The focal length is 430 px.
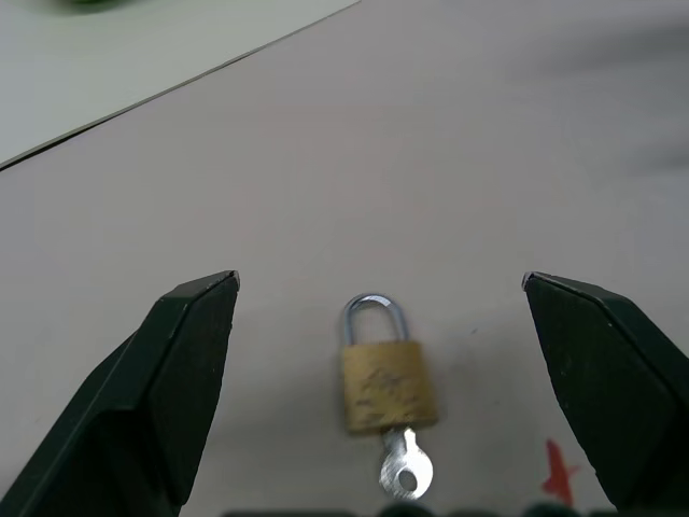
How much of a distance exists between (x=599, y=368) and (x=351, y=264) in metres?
0.081

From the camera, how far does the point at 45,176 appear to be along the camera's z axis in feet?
0.537

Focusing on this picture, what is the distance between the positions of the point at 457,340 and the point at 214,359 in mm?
73

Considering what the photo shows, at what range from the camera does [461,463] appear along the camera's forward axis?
106mm

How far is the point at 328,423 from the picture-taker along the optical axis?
0.363 feet

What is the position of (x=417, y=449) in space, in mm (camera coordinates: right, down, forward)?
(19, 49, 109)

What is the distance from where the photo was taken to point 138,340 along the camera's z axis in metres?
0.066

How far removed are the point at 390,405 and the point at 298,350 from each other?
3.0 centimetres

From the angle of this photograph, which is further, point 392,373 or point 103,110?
point 103,110

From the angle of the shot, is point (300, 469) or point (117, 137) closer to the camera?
point (300, 469)

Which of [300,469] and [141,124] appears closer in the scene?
[300,469]

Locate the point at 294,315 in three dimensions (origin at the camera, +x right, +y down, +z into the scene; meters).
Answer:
(-0.015, 0.017, 0.128)

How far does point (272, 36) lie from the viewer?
232mm

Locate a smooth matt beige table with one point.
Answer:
[517, 162]

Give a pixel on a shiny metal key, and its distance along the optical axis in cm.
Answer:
[406,470], 10.6 cm

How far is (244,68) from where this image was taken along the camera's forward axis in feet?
0.699

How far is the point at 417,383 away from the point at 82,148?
0.533ft

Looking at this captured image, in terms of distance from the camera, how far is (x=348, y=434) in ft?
0.360

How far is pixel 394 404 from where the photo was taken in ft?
0.368
